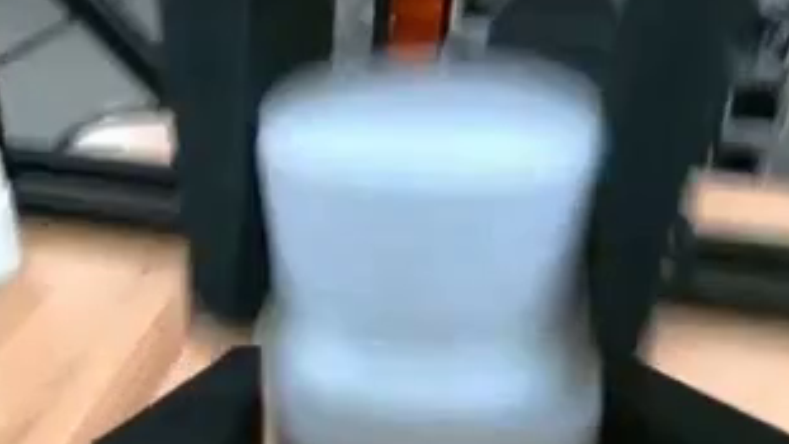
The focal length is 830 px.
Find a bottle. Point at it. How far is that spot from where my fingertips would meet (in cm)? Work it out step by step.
Where the fingertips would meet: at (414, 377), depth: about 10.9 cm
Bottle: at (430, 161), depth: about 7.5 cm
Ahead = object depth - fingertip depth = 7.5 - 10.9 = -3.4 cm
Right of the fingertips: about -0.2 cm
Down from the fingertips: about -2.5 cm
Distance = sqrt(ahead^2 + right^2 + down^2) = sqrt((-3.4)^2 + (-0.2)^2 + (-2.5)^2) = 4.2 cm
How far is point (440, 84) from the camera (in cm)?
9.3
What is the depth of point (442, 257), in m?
0.08
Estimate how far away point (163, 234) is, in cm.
52.8
